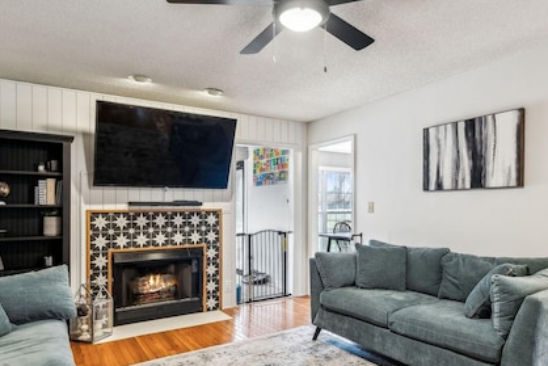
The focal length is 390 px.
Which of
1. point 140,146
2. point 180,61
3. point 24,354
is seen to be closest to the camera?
point 24,354

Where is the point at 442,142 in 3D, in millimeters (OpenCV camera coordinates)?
(1575, -373, 3557)

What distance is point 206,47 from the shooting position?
2.97 metres

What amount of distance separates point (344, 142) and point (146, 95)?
235 cm

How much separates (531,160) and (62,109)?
4280 millimetres

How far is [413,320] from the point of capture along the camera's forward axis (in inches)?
102

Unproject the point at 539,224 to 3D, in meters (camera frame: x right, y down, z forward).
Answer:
(2.03, 0.32, 2.85)

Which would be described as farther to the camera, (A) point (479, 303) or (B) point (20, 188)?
(B) point (20, 188)

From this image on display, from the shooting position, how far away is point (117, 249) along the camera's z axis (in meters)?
4.16

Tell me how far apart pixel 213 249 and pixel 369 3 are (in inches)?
129

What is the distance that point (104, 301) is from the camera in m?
3.81

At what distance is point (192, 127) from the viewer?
425 cm

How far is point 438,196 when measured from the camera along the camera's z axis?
3616 mm

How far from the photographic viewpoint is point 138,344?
3.51 metres

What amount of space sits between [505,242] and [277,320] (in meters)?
2.38

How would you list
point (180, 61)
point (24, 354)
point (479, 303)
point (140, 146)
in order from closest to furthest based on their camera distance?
point (24, 354) < point (479, 303) < point (180, 61) < point (140, 146)

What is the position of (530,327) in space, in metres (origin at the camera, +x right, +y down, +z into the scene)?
(1.36, 0.76, 1.94)

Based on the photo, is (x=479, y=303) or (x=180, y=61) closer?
(x=479, y=303)

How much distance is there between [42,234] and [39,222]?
14 cm

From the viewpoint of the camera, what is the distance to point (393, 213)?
408cm

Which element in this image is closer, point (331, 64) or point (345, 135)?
point (331, 64)

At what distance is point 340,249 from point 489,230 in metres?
2.36

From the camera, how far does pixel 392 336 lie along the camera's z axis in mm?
2743
